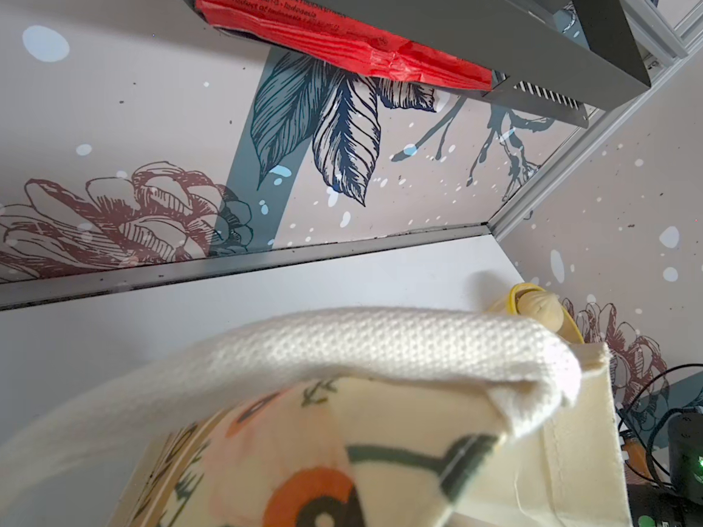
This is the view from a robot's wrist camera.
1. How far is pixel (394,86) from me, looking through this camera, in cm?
approx. 46.3 centimetres
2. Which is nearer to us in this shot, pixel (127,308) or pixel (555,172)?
pixel (127,308)
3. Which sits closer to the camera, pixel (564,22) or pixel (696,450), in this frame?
pixel (696,450)
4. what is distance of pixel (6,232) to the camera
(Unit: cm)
approx. 36.3 centimetres
